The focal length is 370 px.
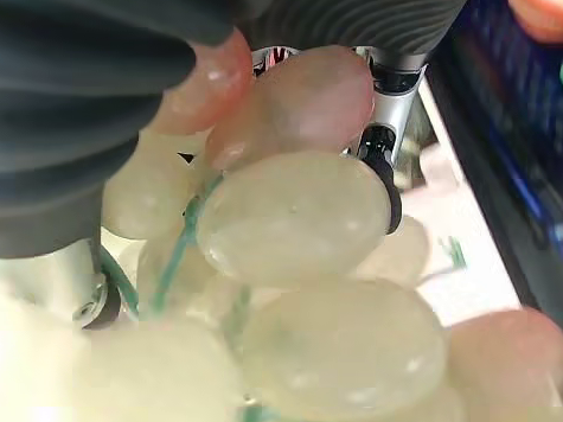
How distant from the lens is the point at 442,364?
0.217ft

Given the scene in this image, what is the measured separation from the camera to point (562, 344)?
0.075 meters

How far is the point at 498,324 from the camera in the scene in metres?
0.084

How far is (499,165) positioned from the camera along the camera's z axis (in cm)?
39.6

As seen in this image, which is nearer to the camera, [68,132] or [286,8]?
[68,132]

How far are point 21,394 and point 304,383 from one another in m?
0.047

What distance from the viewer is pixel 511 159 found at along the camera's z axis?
397 millimetres

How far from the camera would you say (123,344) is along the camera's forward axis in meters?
0.070

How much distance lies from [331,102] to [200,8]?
3.6cm

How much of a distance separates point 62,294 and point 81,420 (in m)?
0.022

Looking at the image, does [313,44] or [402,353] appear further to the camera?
[313,44]

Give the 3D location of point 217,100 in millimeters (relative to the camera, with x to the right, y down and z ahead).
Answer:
(-13, -22, 78)

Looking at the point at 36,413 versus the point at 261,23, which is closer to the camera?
the point at 36,413

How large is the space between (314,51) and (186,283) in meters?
0.059

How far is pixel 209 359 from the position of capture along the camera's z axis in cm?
6.9

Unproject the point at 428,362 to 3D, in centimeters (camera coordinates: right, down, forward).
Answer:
(2.7, 2.7, 6.5)

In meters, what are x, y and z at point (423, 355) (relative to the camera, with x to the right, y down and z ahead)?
(0.026, 0.026, 0.066)

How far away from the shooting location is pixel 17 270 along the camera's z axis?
62 millimetres

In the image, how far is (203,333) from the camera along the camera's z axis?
0.239ft

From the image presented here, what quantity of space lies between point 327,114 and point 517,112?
1.402ft
